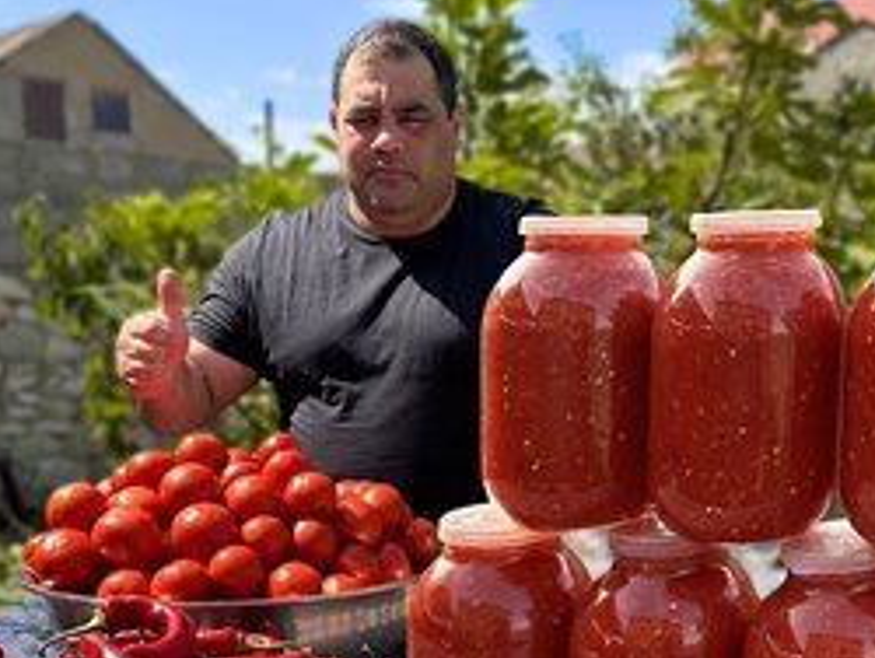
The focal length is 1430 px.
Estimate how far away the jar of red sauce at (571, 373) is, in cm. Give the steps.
Edges: (577, 216), (557, 531)
Physical span ≈ 35.2 cm
Span in the image = √((577 − 557)² + (531 − 216)²) = 316 px
Distance from the camera = focal length × physical span ÷ span in the image = 1430 × 35.2 ÷ 316 = 159.3 cm
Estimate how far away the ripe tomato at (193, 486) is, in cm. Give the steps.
Edges: (158, 492), (216, 476)
Physical span ≈ 9.5 cm
Span in the image = √((216 − 158)² + (492 − 476)²) = 60 px
Distance from the camera = focal length × physical span ÷ span in the image = 1430 × 9.5 ÷ 60 = 226.4 cm
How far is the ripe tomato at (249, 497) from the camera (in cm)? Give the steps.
Edges: (223, 497), (281, 497)
Physical span ≈ 8.8 cm
Span in the image = 281 − 223 = 58 px
Distance from the camera = focal length × physical span ÷ span in the image = 1430 × 8.8 ÷ 58 = 217.0 cm
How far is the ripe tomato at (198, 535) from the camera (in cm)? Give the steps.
Edges: (167, 531), (238, 531)
Physical span ≈ 10.6 cm
Span in the image = 238 − 167 = 71 px
Distance from the camera = focal length × physical span ÷ span in the image = 1430 × 10.6 ÷ 71 = 213.5 cm
